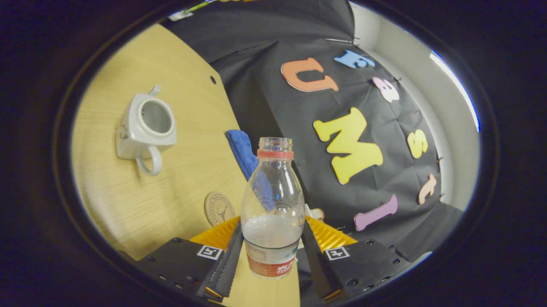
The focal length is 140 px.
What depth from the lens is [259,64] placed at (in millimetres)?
685

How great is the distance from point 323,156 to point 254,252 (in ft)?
1.92

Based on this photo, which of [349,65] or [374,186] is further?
[349,65]

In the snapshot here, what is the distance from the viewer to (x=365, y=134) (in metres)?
0.61

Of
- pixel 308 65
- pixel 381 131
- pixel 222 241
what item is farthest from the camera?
pixel 308 65

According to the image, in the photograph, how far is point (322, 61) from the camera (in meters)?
0.70

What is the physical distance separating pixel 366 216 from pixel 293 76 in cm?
97.1

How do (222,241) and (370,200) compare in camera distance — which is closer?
(222,241)

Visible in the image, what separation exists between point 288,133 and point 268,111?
164mm

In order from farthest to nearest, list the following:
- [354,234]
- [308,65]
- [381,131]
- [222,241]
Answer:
[308,65]
[381,131]
[354,234]
[222,241]

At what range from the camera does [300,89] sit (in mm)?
672

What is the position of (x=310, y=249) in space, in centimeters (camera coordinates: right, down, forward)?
(2.7, 7.8, 7.6)

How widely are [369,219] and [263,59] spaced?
1.25 meters

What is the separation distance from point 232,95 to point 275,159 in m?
0.74

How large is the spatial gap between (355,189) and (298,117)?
0.50 metres

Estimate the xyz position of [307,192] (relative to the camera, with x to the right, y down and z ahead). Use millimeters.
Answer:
(156, 187, 610)

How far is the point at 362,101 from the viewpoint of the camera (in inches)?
25.35

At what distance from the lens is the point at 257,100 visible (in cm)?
67.1

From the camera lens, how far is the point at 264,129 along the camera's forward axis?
2.152 ft

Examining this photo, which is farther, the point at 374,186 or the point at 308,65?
the point at 308,65

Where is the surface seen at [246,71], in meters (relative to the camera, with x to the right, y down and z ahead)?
(-0.172, -0.602, 0.691)

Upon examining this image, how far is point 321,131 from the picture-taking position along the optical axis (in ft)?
2.08

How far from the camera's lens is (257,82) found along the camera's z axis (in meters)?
0.68
